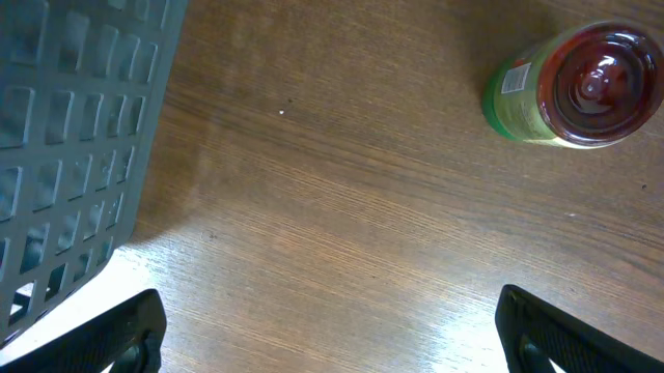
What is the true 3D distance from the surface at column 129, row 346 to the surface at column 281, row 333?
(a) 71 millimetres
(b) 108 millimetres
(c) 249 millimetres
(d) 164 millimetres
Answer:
c
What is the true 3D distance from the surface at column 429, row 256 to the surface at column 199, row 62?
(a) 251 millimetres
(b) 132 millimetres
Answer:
a
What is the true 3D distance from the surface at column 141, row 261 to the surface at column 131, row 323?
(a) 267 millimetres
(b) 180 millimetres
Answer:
a
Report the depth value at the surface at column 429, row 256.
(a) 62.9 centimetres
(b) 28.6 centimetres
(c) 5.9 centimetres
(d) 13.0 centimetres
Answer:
b
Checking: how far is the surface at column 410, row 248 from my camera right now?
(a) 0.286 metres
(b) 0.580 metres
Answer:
a
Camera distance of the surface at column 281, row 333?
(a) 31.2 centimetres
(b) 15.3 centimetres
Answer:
a
